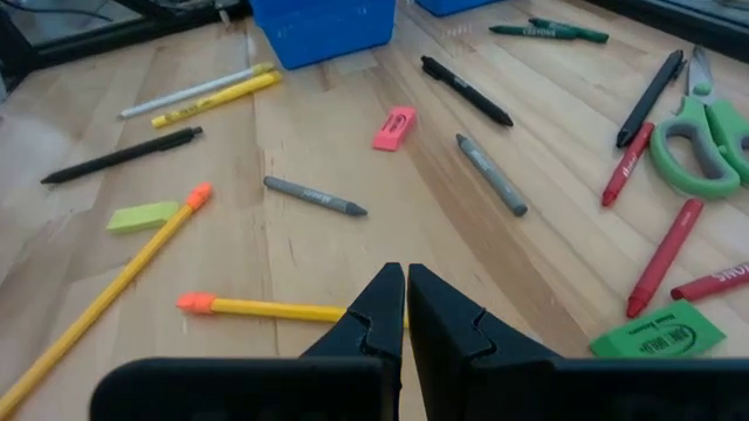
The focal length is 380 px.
Measuring how far the red crayon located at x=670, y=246 is from the pink eraser, with the tape's end hooked on the red crayon, which way does the tape run across the photo: right or left? Left
To stretch a string straight from the camera to one object, which needs the shorter string, the pink eraser or the red crayon? The red crayon
Would it be accurate to say the pink eraser is farther from the camera than the red crayon? Yes
If the wrist turned the camera toward the green-handled scissors, would it be turning left or right? Right
Suppose the robot spins its wrist half a turn around the camera's viewing axis. Would the red crayon then appear left or right of the pink eraser? Left
If the gripper swept sideways toward the green-handled scissors, which of its sides, right or left, would the gripper reach last, as seen from the camera? Right
